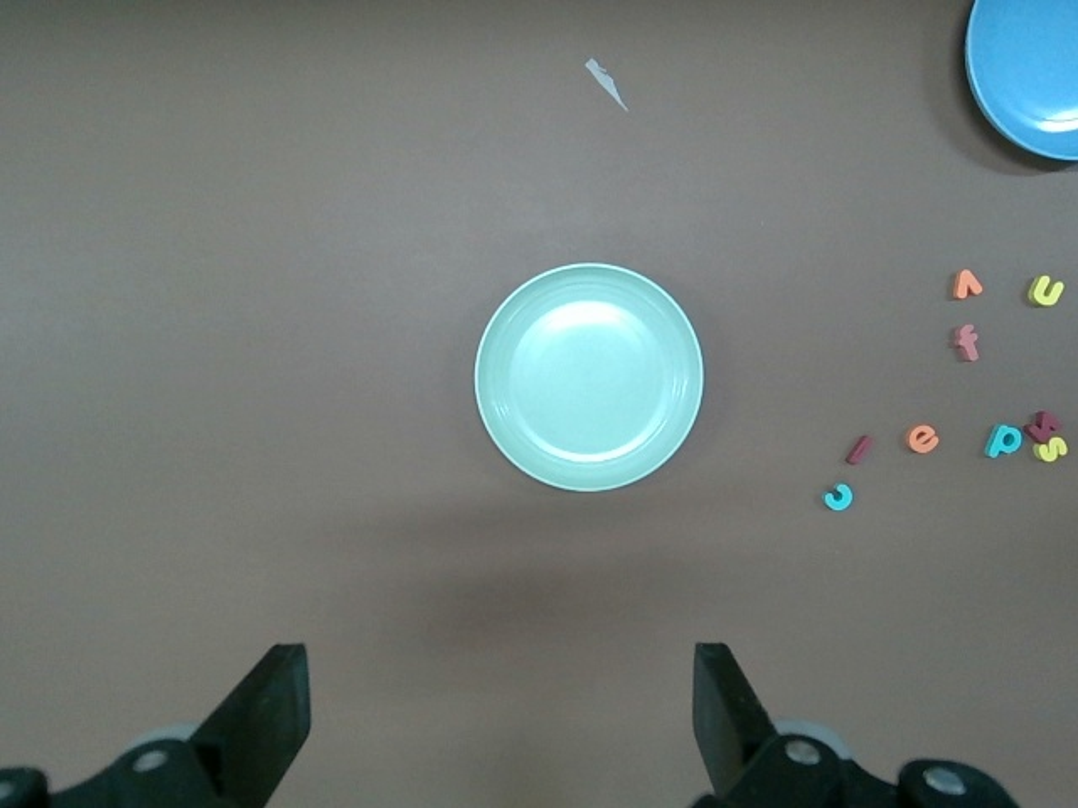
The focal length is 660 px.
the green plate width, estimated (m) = 0.20
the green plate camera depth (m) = 0.58
